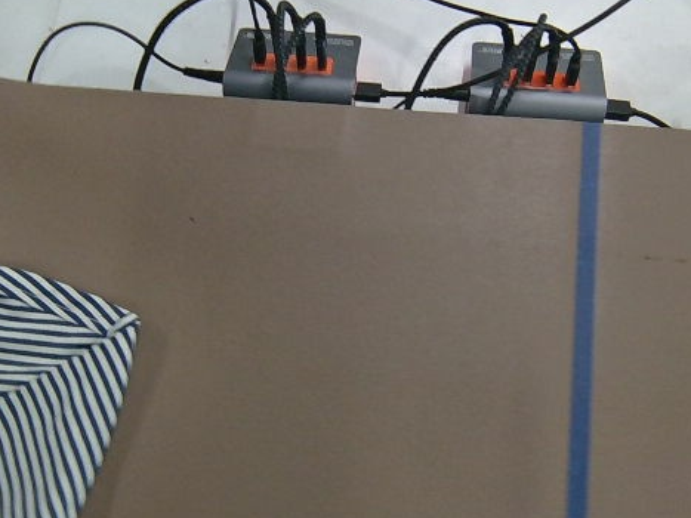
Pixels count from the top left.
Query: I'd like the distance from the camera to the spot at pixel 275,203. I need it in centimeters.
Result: Somewhere near 38.2 centimeters.
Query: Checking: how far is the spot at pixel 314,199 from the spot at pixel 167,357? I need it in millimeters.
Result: 117 millimeters
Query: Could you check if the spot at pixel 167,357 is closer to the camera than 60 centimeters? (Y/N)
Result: Y
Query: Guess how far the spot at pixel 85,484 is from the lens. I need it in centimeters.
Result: 33.7 centimeters or so.
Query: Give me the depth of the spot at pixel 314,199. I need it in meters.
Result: 0.382 meters from the camera.
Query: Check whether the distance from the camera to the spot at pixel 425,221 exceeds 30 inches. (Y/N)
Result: N
